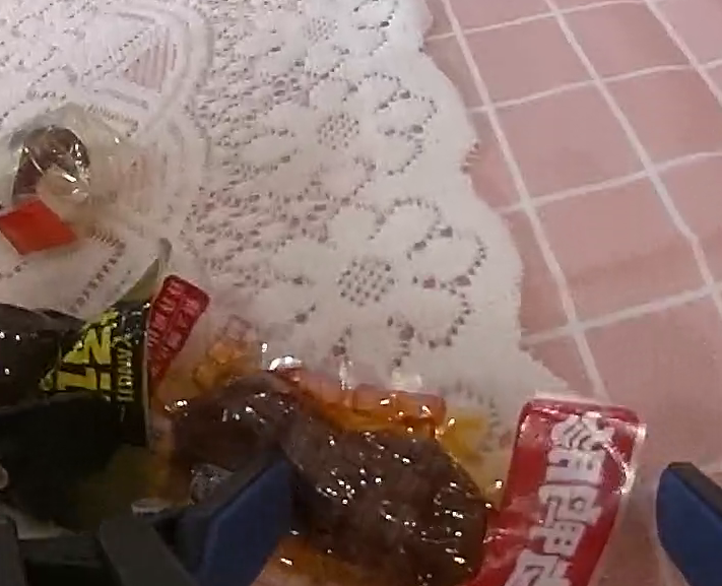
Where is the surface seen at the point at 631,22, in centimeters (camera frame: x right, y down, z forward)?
(9.6, -9.9, 25.3)

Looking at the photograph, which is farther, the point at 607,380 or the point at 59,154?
the point at 59,154

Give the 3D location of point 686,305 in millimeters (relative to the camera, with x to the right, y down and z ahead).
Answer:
(81, 3, 179)

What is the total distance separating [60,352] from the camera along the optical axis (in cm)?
17.0

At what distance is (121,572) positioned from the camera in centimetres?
8.0

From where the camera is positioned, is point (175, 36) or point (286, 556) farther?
point (175, 36)

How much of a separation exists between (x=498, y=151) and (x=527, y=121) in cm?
1.7

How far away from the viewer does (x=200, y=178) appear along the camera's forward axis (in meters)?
0.24

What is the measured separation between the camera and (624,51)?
24.3cm

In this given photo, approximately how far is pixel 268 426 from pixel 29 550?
83 millimetres

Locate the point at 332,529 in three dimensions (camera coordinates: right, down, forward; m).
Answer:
(-0.007, 0.049, 0.154)

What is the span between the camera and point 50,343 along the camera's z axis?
0.17 m

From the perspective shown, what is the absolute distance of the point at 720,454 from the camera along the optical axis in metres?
0.15

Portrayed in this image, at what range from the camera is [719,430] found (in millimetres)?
159

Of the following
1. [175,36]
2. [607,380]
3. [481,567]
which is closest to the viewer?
[481,567]

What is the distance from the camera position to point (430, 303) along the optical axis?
0.20m

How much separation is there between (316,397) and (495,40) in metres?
0.15

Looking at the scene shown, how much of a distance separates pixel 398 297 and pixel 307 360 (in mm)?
29

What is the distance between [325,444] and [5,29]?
31.2 centimetres

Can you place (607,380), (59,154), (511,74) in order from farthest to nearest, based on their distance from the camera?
(511,74), (59,154), (607,380)

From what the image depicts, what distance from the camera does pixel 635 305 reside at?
0.18 meters

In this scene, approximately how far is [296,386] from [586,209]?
0.09m
